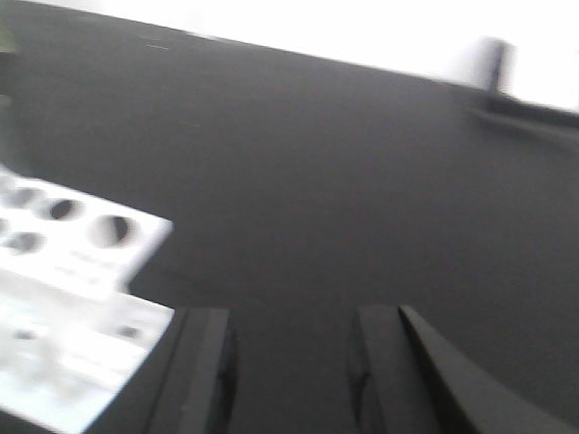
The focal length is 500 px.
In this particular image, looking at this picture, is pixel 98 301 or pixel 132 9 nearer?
pixel 98 301

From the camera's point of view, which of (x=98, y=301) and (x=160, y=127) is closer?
(x=98, y=301)

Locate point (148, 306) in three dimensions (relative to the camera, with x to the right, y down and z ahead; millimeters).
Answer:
(-99, 63, 357)

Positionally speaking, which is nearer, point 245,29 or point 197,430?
point 197,430

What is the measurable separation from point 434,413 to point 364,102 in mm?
634

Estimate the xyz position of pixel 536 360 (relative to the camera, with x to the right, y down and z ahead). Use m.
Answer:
(0.176, 0.103, 0.365)

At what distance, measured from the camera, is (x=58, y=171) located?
498 millimetres

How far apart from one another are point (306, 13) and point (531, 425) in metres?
0.772

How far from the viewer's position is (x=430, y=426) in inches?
3.16

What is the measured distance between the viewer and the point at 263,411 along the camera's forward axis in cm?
31.7

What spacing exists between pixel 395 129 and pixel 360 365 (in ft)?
1.839

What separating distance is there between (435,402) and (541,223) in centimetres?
47.0

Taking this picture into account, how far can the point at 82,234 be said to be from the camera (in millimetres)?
293

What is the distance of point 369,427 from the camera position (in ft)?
0.299

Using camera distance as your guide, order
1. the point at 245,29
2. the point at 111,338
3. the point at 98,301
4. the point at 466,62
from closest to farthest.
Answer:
1. the point at 98,301
2. the point at 111,338
3. the point at 466,62
4. the point at 245,29

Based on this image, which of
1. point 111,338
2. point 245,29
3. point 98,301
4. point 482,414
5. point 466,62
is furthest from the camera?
point 245,29

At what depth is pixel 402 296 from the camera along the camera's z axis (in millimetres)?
404

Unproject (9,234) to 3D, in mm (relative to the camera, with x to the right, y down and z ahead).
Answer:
(-158, 10, 288)

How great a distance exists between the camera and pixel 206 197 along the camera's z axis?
0.484 m

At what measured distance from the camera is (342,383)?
0.337m

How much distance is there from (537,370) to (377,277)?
0.430ft

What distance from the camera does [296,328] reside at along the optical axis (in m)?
0.369

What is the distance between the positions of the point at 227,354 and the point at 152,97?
1.939 ft
